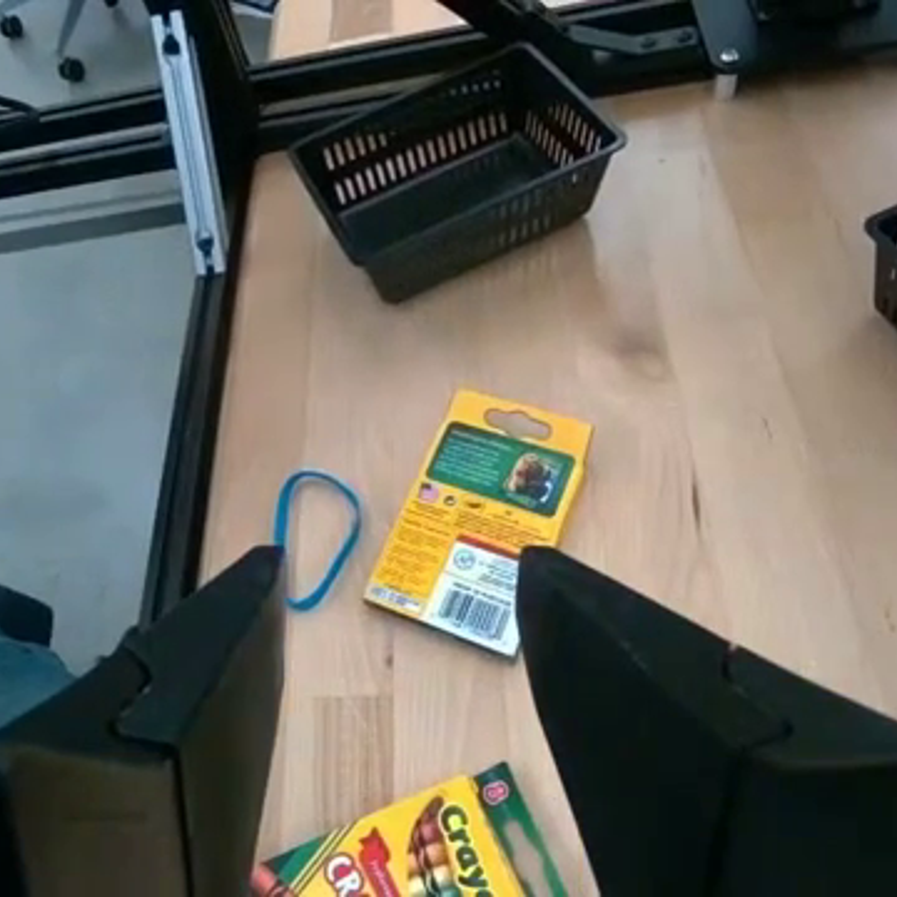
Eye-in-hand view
What vertical correction in the tool frame aligns the tool tip with the crayon box at pixel (402, 850) in millimetres? Digits only. Use signs: + is down.
197
gripper pushed 300 millimetres where it points... still short of the crayon box at pixel (402, 850)?
No.
